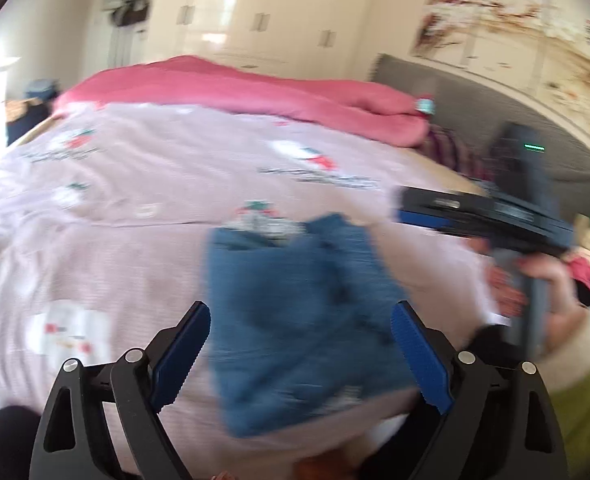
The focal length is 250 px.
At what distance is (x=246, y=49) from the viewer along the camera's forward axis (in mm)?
2059

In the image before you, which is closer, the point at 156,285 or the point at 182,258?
the point at 156,285

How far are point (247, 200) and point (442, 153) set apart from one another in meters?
1.089

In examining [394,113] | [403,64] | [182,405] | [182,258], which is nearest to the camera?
[182,405]

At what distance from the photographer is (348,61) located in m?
2.442

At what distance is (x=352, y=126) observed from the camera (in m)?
0.852

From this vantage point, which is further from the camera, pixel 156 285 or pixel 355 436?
pixel 156 285

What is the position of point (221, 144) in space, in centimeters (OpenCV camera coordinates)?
(-15.1, -19.5, 47.5)

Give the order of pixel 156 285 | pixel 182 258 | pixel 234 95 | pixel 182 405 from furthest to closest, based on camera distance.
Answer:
pixel 234 95 > pixel 182 258 > pixel 156 285 > pixel 182 405

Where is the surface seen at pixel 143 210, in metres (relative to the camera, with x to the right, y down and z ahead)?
(-0.193, -0.037, 0.276)

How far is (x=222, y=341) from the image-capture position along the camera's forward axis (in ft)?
0.524

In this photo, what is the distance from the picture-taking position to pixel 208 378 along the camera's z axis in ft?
0.515

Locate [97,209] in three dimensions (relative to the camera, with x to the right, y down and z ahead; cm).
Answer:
(-25.8, -4.0, 25.1)

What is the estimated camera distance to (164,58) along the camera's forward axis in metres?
1.813

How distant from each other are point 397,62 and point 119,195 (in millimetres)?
2308

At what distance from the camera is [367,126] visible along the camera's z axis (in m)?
0.893

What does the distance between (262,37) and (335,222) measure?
2.762 m

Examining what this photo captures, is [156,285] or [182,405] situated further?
[156,285]

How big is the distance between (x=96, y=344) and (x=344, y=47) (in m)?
3.291

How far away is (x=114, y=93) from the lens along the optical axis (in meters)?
0.545

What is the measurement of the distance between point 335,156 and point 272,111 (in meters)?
0.316

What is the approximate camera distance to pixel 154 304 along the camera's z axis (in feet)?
0.611

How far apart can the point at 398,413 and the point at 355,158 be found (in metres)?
0.559
